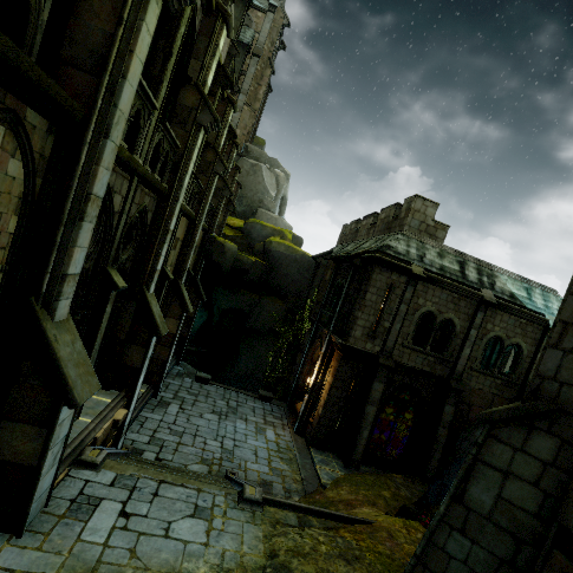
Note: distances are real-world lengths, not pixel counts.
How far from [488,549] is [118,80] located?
8.45 meters

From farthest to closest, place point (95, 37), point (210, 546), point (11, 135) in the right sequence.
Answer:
point (210, 546)
point (95, 37)
point (11, 135)

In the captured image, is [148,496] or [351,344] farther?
[351,344]

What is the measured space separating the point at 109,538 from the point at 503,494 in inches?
259

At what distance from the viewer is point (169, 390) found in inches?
773

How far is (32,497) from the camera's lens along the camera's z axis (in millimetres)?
6082

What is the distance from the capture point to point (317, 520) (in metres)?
8.98

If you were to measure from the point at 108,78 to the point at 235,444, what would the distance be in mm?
14102

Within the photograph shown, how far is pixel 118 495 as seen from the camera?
306 inches

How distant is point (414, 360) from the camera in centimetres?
1740

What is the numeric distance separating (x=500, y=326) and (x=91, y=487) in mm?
17688

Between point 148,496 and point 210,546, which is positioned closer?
point 210,546

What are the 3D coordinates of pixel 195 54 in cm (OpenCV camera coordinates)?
(-262, -671, 1181)

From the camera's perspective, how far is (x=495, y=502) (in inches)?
183

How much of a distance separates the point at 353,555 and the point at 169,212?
34.2ft

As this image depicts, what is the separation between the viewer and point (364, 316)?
56.3ft

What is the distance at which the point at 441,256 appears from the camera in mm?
18198

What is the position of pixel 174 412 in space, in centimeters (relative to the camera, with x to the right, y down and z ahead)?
(-509, 587, 1719)

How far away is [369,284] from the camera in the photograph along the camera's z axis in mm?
17122

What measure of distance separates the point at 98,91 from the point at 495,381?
19272 mm

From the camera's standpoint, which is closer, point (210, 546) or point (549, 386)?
point (549, 386)

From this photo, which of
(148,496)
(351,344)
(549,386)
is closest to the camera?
(549,386)

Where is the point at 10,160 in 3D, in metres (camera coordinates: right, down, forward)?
(-3.42, -1.54, 5.04)
